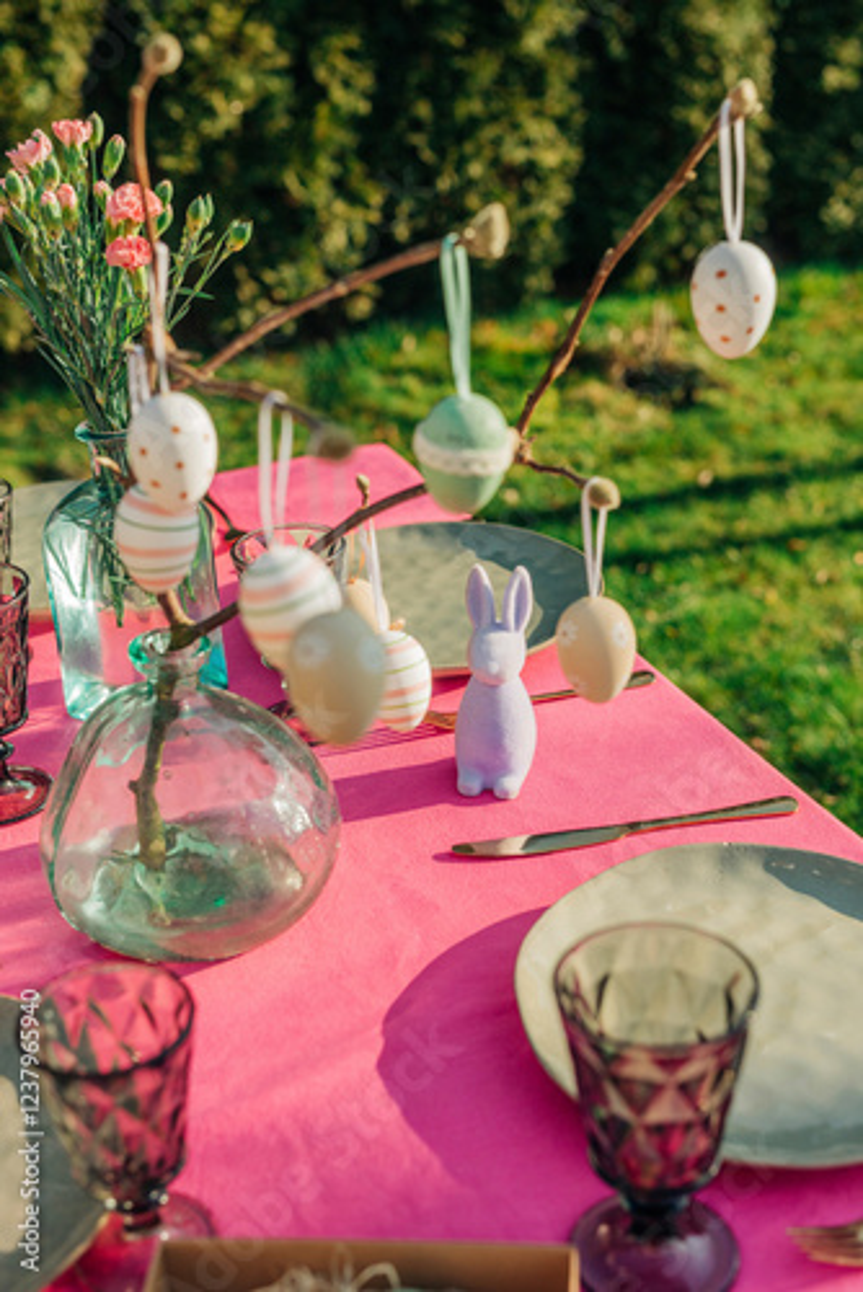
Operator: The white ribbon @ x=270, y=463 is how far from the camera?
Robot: approx. 1.19 m
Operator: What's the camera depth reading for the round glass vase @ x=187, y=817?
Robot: approx. 1.30 m
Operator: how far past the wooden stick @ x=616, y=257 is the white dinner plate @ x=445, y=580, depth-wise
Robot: approx. 0.48 m
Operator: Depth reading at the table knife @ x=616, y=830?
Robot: approx. 1.39 m
